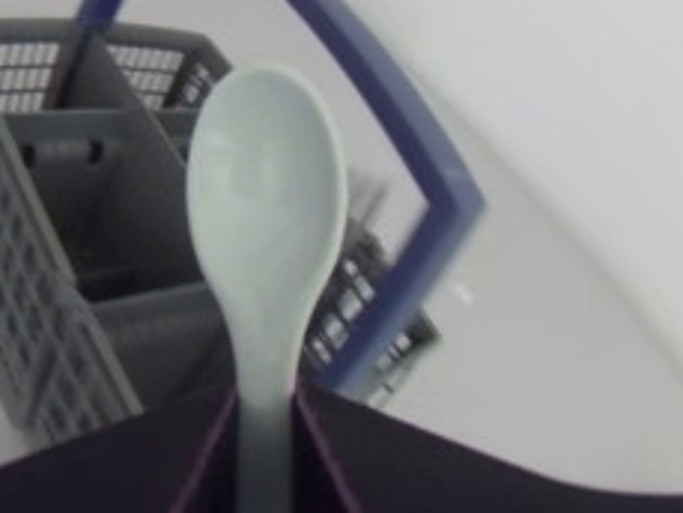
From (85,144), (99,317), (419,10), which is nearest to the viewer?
(99,317)

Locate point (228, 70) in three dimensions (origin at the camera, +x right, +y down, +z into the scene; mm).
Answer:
(-63, -105, 369)

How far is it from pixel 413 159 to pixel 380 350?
63 mm

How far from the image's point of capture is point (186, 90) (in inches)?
14.59

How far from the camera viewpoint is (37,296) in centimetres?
22.3

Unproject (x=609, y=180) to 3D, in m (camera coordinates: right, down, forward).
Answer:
(0.308, -0.083, 0.730)

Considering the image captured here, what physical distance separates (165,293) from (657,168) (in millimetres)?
624

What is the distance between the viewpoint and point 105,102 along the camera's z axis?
0.309 m

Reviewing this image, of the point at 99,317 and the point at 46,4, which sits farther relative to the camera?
the point at 46,4

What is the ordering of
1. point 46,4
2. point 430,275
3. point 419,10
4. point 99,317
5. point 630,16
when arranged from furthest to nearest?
1. point 419,10
2. point 630,16
3. point 46,4
4. point 99,317
5. point 430,275

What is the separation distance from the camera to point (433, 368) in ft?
1.548

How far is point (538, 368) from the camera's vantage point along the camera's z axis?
54.4 cm

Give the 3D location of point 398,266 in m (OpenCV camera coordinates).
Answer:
(0.017, 0.003, 0.201)

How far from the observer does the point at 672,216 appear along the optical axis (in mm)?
690

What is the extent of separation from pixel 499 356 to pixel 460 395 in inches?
2.91

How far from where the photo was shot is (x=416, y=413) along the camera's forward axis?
1.412 ft

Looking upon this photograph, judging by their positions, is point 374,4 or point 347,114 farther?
point 374,4

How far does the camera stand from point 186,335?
258 millimetres

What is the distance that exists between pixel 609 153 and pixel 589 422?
33.1cm

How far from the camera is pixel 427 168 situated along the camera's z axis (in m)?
0.189

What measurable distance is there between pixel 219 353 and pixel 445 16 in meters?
0.667

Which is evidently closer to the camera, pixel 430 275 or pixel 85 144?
pixel 430 275

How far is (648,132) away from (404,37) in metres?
0.344
